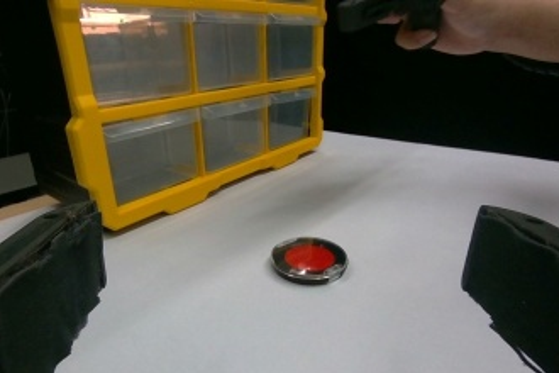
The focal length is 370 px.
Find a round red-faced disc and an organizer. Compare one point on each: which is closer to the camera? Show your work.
Round red-faced disc: at (310, 260), depth ≈ 29.6 cm
Organizer: at (192, 73), depth ≈ 39.4 cm
Comparison: 29.6 < 39.4
Closer to the camera: round red-faced disc
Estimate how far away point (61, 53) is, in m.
0.29
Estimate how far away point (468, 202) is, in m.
0.40
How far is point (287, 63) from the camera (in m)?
0.52
